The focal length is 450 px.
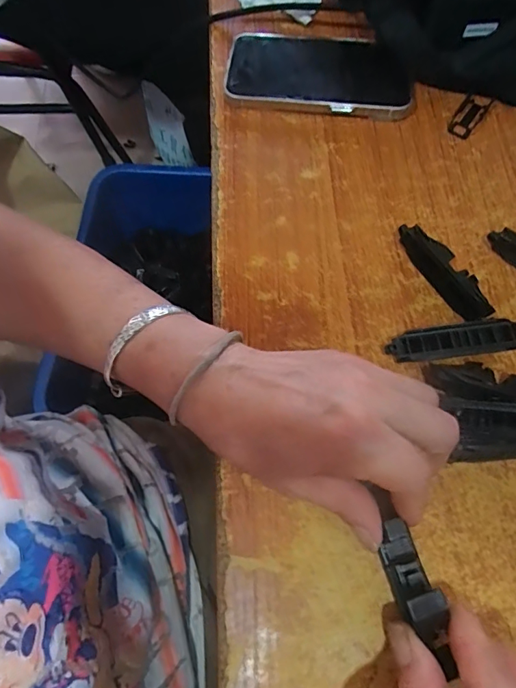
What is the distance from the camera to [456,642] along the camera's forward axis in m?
0.204

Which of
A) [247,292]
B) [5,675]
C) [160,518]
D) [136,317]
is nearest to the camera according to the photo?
[5,675]

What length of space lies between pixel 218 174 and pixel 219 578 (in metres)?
0.264

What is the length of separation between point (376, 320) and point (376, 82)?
24.9 cm

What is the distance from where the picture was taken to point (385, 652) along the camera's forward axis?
235 millimetres

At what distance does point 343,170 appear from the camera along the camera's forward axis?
0.334 m

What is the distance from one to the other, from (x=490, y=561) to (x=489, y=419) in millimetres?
75

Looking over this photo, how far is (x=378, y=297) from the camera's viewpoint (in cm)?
30.0

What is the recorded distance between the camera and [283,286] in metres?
0.301

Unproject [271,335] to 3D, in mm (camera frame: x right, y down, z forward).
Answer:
(9, -7, 291)

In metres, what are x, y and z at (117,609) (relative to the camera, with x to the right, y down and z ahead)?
(-0.092, 0.173, 0.306)

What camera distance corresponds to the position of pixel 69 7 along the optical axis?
1.949 feet

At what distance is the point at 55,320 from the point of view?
0.868 feet

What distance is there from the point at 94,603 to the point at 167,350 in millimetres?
162

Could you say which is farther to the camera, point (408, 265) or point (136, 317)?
point (408, 265)

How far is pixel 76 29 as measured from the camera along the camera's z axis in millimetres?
631

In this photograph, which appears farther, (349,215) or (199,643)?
(199,643)

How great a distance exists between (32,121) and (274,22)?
2.997ft

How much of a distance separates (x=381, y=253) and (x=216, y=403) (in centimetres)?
16.6

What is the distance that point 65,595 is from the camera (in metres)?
0.239

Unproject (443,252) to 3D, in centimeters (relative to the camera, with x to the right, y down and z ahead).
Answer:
(12.3, -6.2, 29.5)

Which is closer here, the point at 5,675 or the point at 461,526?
the point at 5,675

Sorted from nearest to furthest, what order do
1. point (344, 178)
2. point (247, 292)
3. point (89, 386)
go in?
point (247, 292), point (344, 178), point (89, 386)
